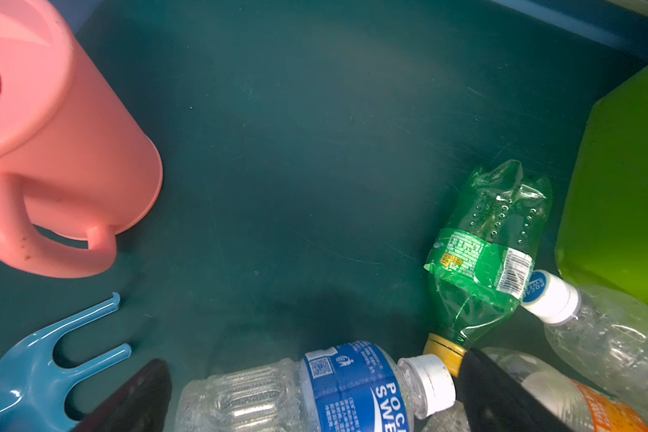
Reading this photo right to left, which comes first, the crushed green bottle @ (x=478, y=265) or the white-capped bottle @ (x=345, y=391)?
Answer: the crushed green bottle
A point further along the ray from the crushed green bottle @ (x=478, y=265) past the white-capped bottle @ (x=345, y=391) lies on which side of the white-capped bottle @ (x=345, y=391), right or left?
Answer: left
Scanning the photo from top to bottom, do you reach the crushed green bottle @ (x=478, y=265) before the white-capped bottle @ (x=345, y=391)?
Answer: yes
